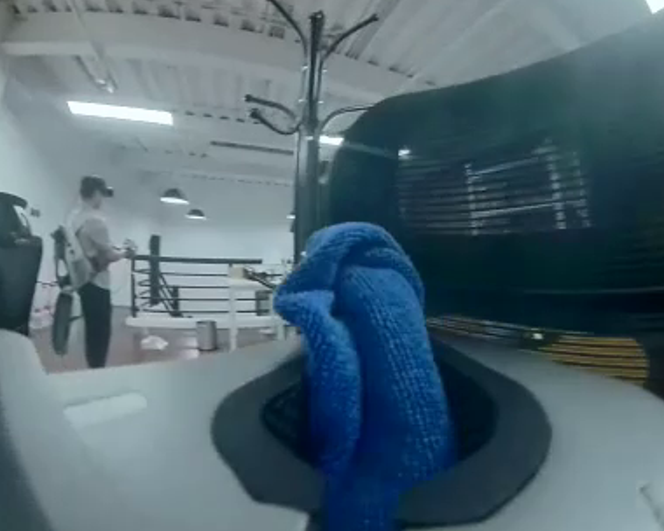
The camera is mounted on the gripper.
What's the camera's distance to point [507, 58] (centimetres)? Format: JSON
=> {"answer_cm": 164.9}
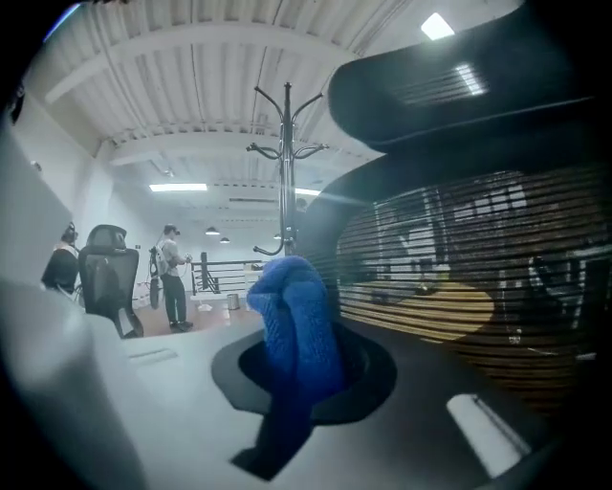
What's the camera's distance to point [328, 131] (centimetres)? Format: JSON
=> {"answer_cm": 201.7}
